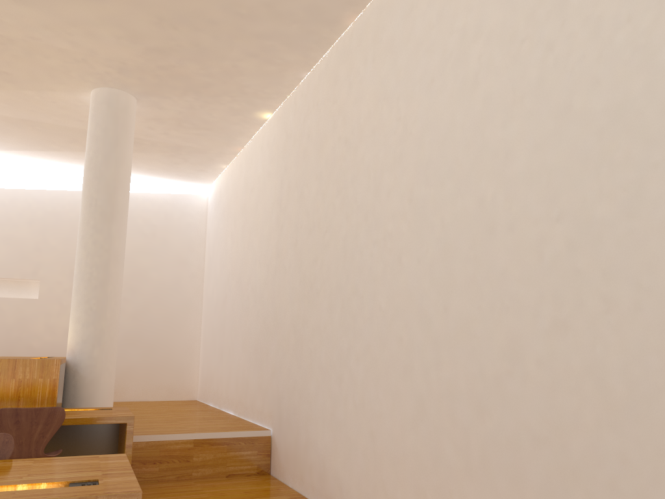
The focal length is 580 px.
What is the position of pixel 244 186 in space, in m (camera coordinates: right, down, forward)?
(-1.05, -0.76, 6.88)

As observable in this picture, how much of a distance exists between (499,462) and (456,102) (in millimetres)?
1695

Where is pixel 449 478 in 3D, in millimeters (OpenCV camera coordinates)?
(545, 1064, 2677)

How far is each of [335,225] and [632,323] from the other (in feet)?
8.38

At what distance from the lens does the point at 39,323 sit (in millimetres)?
7823

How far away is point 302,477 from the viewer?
4.39 meters

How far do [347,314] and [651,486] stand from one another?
91.3 inches

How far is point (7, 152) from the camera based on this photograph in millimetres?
7486

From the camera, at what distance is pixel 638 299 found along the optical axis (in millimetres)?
1841

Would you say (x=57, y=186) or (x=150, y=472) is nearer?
(x=150, y=472)

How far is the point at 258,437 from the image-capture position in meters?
5.09

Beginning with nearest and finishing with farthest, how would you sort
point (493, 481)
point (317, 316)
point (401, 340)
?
point (493, 481) → point (401, 340) → point (317, 316)

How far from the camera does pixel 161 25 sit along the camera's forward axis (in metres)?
4.42

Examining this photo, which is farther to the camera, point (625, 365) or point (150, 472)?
point (150, 472)

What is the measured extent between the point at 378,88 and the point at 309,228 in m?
1.39

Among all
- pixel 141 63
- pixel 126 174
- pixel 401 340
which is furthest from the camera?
pixel 126 174

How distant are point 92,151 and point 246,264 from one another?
199cm

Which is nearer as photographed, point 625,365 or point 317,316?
point 625,365

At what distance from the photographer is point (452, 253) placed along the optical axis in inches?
110

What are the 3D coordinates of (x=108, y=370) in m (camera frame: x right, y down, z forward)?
(-2.01, 1.08, 5.16)

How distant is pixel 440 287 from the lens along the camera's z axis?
9.43 ft

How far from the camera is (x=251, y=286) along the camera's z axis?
6200mm

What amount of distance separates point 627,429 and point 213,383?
6336 millimetres
